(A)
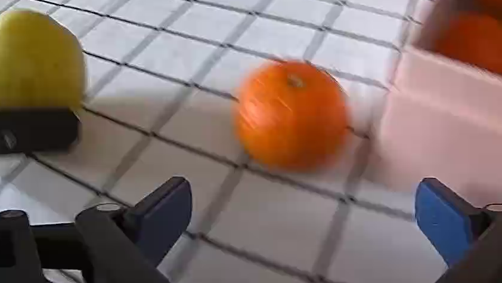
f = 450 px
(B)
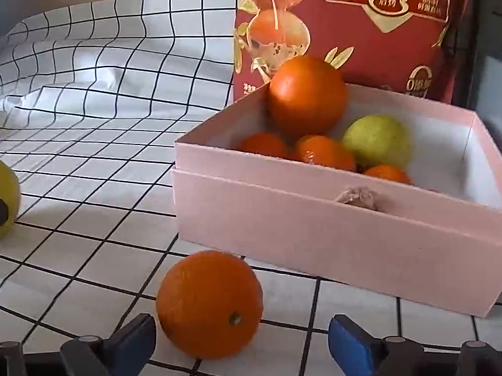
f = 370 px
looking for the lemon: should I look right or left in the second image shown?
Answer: right
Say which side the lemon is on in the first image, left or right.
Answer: left
